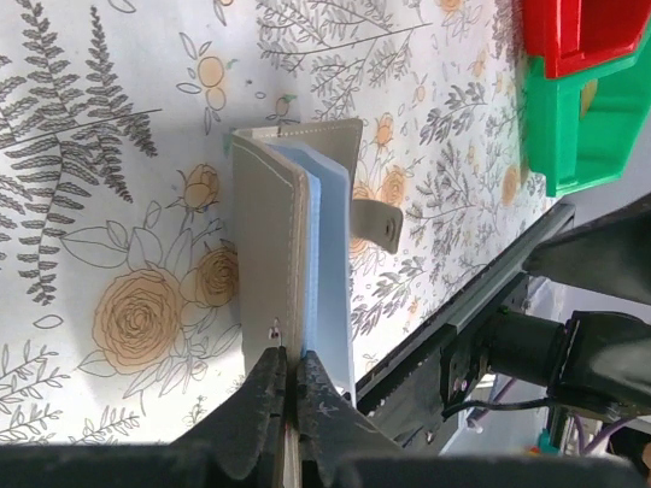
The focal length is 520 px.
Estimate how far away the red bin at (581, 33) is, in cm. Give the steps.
Physical span ~ 8.8 cm
Opposite edges: (525, 39), (640, 39)
Span in the image = 640 - 525 = 115 px
Distance = focal length * physical span / span in the image = 520 * 8.8 / 115 = 39.8 cm
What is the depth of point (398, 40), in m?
0.292
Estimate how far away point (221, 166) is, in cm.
21.2
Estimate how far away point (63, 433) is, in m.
0.182
